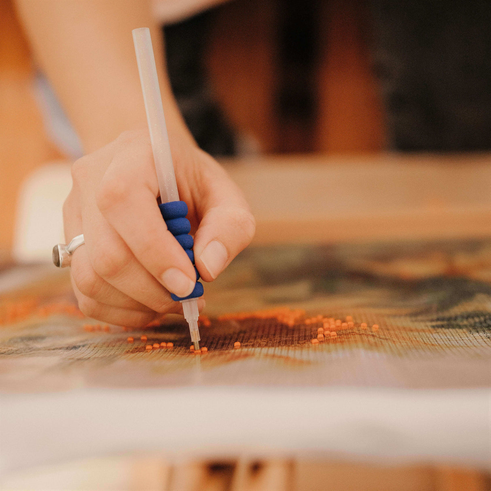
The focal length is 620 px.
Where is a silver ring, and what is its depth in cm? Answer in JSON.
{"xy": [66, 251], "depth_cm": 25.3}
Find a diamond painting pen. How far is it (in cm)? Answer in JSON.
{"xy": [166, 170], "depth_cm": 23.6}
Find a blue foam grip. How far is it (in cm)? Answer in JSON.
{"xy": [182, 238], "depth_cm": 23.4}
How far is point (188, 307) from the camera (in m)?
0.241
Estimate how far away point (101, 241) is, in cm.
23.3
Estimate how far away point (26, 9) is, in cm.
35.1
